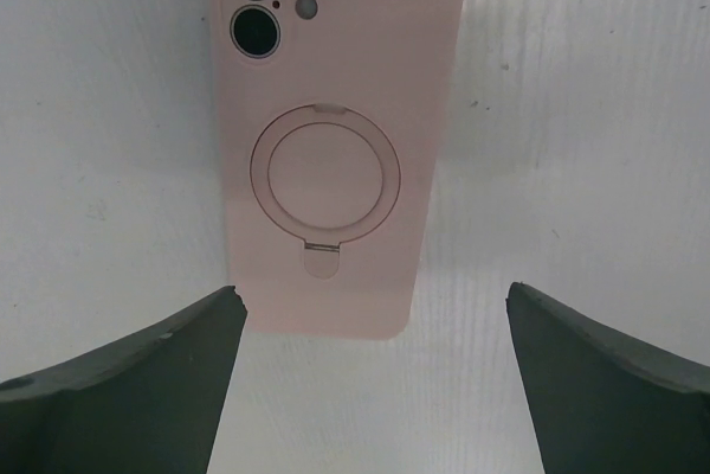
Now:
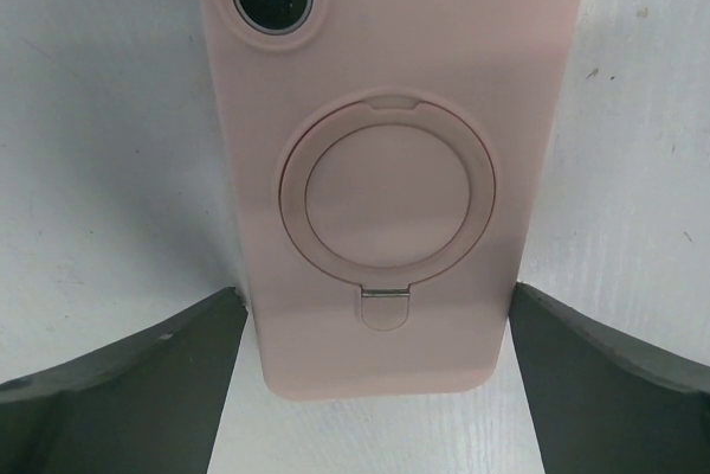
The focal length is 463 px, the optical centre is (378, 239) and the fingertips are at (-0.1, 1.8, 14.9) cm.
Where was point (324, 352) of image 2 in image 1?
[277, 289]
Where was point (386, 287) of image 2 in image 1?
[322, 242]
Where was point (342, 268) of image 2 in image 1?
[291, 224]
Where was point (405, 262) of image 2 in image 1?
[336, 225]
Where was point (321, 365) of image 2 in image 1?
[273, 300]
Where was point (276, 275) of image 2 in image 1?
[245, 222]
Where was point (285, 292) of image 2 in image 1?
[251, 236]
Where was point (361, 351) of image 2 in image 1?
[304, 292]
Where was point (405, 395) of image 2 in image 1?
[337, 337]
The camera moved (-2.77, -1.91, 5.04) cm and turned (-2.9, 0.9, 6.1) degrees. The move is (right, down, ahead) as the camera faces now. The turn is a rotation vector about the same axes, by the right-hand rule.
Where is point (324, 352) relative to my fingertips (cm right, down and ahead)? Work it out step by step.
Same point in image 1: (277, 289)
Lens distortion: small
Corrected for the turn = (277, 289) rotated by (2.9, -0.9, -6.1) degrees = (275, 276)
Disparity in y = 276 - 352 = -76 px
Pixels from centre = 276 - 239 = 37 px
Depth = (focal length · move down - pixels from centre · move ahead) / disparity = (463 · (-1.91) - 37 · 5.04) / (-76) = (-884.33 - 186.48) / (-76) = -1070.81 / (-76) = 14.1 cm
Right of the camera = (x - centre x) · depth / focal length = (324 - 378) · 14.1 / 463 = -1.6 cm
Down from the camera = (y - centre y) · depth / focal length = (352 - 239) · 14.1 / 463 = 3.4 cm
Offset = (right, down, depth) - fingertips = (-1.6, 3.4, 14.1) - (-0.1, 1.8, 14.9) = (-1.5, 1.6, -0.8) cm
Is that point where the fingertips would close? yes
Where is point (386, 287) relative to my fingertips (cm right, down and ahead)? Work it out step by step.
Same point in image 1: (322, 242)
Lens distortion: small
Corrected for the turn = (322, 242) rotated by (2.9, -0.9, -6.1) degrees = (314, 225)
Disparity in x = 314 - 386 = -72 px
Pixels from centre = 314 - 378 = -64 px
Depth = (focal length · move right - pixels from centre · move ahead) / disparity = (463 · (-2.77) - (-64) · 5.04) / (-72) = (-1282.51 - (-322.56)) / (-72) = -959.95 / (-72) = 13.3 cm
Right of the camera = (x - centre x) · depth / focal length = (386 - 378) · 13.3 / 463 = 0.2 cm
Down from the camera = (y - centre y) · depth / focal length = (287 - 239) · 13.3 / 463 = 1.4 cm
Offset = (right, down, depth) - fingertips = (0.2, 1.4, 13.3) - (-0.1, 1.8, 14.9) = (0.3, -0.4, -1.6) cm
Is that point where the fingertips would close? maybe
